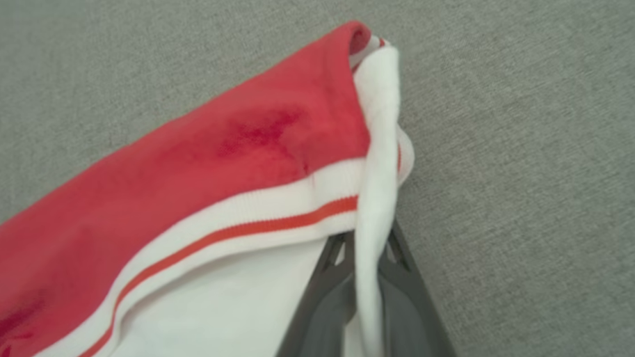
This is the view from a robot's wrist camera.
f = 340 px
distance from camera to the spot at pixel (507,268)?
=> 11.3 cm
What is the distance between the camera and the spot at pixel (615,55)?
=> 12.7 cm
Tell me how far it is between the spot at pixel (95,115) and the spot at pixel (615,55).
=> 24.2 cm
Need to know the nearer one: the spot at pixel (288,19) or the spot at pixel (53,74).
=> the spot at pixel (288,19)
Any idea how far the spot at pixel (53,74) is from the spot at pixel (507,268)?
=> 25.4 cm
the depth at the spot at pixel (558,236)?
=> 11.2 cm
